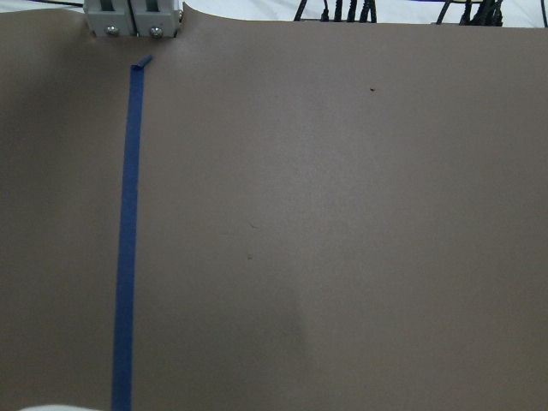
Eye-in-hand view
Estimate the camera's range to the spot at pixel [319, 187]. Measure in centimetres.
About 27.6 cm
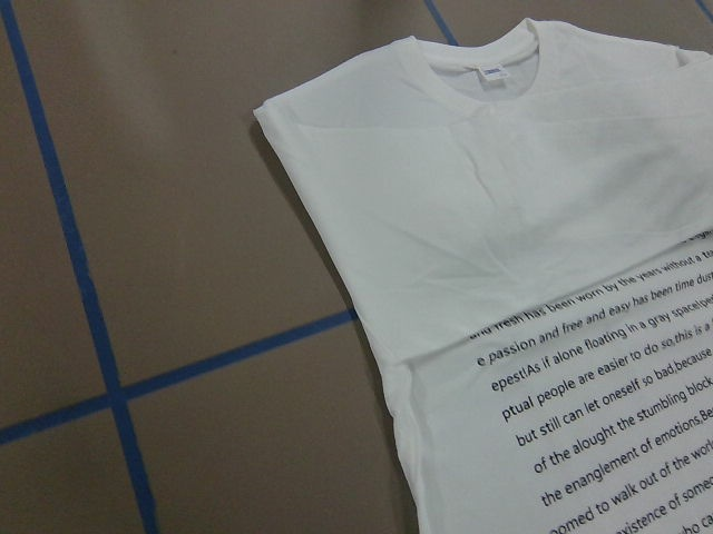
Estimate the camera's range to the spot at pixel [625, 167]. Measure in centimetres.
About 52.8 cm
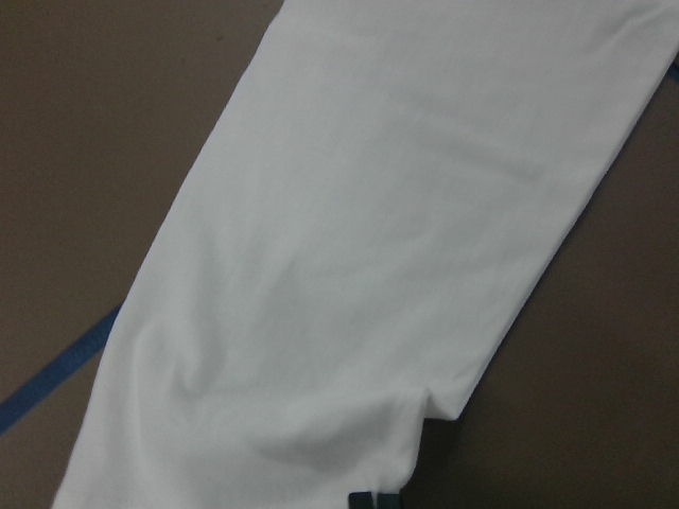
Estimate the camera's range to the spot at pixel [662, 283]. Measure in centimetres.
About 19.7 cm
